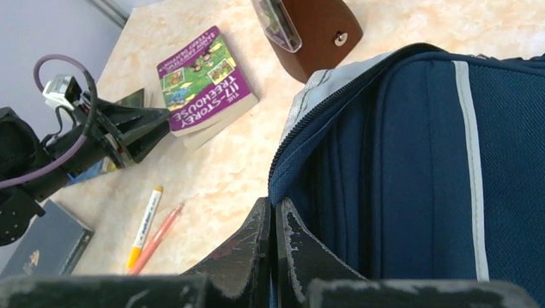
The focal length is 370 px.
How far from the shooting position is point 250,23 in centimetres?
64.2

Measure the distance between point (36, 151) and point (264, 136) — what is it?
28.7cm

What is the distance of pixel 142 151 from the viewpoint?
1.786 feet

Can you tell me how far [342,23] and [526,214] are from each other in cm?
34.9

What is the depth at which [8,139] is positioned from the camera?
0.440 metres

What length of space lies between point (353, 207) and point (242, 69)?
0.471 meters

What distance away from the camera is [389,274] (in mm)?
163

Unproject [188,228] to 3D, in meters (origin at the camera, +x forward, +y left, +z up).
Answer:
(0.517, 0.116, -0.103)

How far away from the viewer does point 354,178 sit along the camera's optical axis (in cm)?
17.1

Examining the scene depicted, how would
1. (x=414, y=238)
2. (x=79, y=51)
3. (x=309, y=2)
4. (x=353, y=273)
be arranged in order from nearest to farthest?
(x=353, y=273), (x=414, y=238), (x=309, y=2), (x=79, y=51)

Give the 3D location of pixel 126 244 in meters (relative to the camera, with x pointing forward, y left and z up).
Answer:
(0.566, 0.219, -0.136)

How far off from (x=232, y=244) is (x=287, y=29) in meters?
0.394

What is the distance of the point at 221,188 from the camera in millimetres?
517

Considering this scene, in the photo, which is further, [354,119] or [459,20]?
[459,20]

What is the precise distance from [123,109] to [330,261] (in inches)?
19.85

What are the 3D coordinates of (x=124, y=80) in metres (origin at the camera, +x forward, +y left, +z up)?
(0.770, 0.303, 0.152)

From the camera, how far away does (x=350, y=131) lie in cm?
17.6

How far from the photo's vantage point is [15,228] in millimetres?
453

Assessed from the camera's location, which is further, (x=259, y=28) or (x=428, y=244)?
(x=259, y=28)

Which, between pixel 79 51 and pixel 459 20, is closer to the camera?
pixel 459 20

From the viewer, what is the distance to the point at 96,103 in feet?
1.661

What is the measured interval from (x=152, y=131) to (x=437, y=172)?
0.452 meters

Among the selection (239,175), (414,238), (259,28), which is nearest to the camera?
(414,238)
